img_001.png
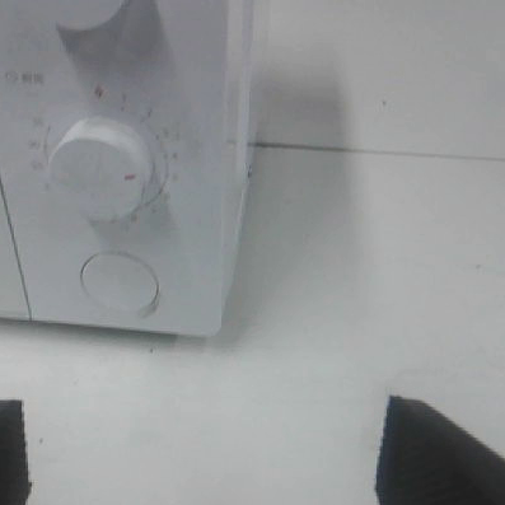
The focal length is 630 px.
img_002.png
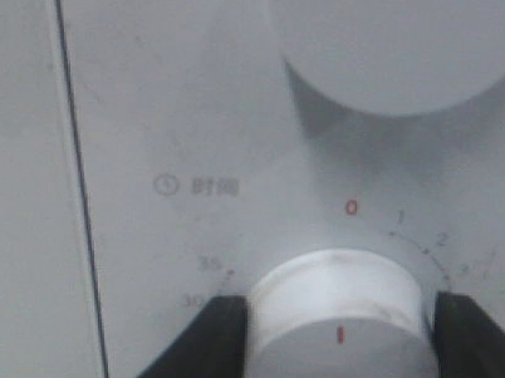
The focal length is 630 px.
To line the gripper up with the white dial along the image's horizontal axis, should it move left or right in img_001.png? Left
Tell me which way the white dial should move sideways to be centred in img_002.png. Left
